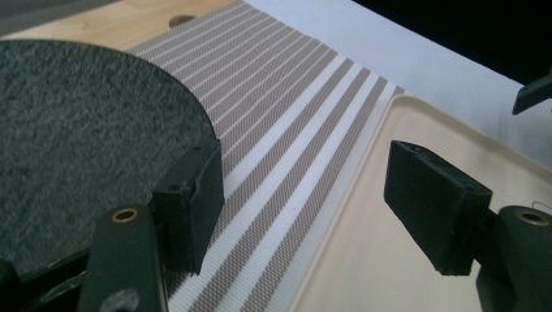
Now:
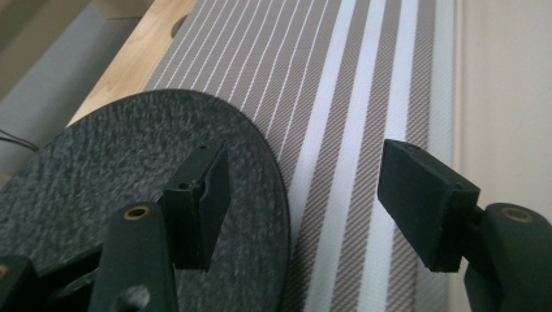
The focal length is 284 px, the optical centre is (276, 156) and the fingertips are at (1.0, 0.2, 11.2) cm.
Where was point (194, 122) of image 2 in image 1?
[163, 103]
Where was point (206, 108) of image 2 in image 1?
[180, 97]
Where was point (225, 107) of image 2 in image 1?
[197, 104]
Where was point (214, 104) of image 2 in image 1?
[188, 99]
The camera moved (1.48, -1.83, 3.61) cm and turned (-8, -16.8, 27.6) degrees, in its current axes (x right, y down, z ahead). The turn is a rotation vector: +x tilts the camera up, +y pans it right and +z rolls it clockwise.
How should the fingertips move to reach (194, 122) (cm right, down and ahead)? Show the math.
Match in image 1: (163, 103)
Lens distortion: small
Corrected for the turn = (163, 103) rotated by (8, 16.8, -27.6) degrees = (228, 105)
Shift in x = 228 - 194 = 34 px
Pixels from centre = 228 - 276 = -48 px
Depth = (focal length * move right - pixels from centre * move ahead) / shift = (284 * 1.48 - (-48) * 3.61) / 34 = (420.32 - (-173.28)) / 34 = 593.6 / 34 = 17.5 cm
Right of the camera = (x - centre x) * depth / focal length = (194 - 276) * 17.5 / 284 = -5.1 cm
Down from the camera = (y - centre y) * depth / focal length = (122 - 156) * 17.5 / 284 = -2.1 cm
From the fingertips = (right, down, depth) - fingertips = (-5.1, -2.1, 17.5) - (1.0, 0.2, 11.2) = (-6.1, -2.3, 6.3) cm
Between the fingers? no
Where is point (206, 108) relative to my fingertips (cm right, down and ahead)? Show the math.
Match in image 1: (180, 97)
Lens distortion: small
Corrected for the turn = (180, 97) rotated by (8, 16.8, -27.6) degrees = (238, 92)
Shift in x = 238 - 206 = 32 px
Pixels from centre = 238 - 276 = -38 px
Depth = (focal length * move right - pixels from centre * move ahead) / shift = (284 * 1.48 - (-38) * 3.61) / 32 = (420.32 - (-137.18)) / 32 = 557.5 / 32 = 17.4 cm
Right of the camera = (x - centre x) * depth / focal length = (206 - 276) * 17.4 / 284 = -4.3 cm
Down from the camera = (y - centre y) * depth / focal length = (108 - 156) * 17.4 / 284 = -2.9 cm
From the fingertips = (right, down, depth) - fingertips = (-4.3, -2.9, 17.4) - (1.0, 0.2, 11.2) = (-5.3, -3.1, 6.2) cm
Between the fingers? no
